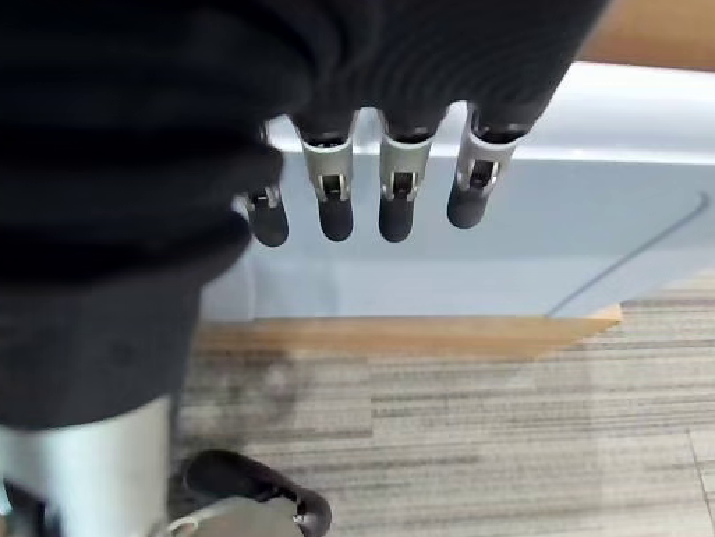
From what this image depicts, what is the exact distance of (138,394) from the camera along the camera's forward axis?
0.308ft

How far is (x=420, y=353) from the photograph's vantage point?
628 mm

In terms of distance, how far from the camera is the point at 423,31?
0.09m

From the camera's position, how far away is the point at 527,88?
9.8cm

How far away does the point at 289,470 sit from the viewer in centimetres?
55.0

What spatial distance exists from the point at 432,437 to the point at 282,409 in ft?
0.70

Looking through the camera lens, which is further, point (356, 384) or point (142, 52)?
point (356, 384)

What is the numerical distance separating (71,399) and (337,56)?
0.08 metres

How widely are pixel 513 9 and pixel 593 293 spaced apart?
0.39 meters

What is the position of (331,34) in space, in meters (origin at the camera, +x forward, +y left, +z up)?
(0.065, 0.004, 0.033)

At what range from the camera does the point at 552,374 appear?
664 millimetres

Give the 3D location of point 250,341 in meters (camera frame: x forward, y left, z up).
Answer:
(0.549, 0.137, -0.093)

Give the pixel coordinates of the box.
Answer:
(609,223)

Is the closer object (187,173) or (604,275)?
(187,173)

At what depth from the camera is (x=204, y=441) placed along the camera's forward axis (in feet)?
1.76

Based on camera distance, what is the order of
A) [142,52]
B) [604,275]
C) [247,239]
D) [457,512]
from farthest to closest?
[457,512] → [604,275] → [247,239] → [142,52]

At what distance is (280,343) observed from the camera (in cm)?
57.0

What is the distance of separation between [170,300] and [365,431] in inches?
21.59
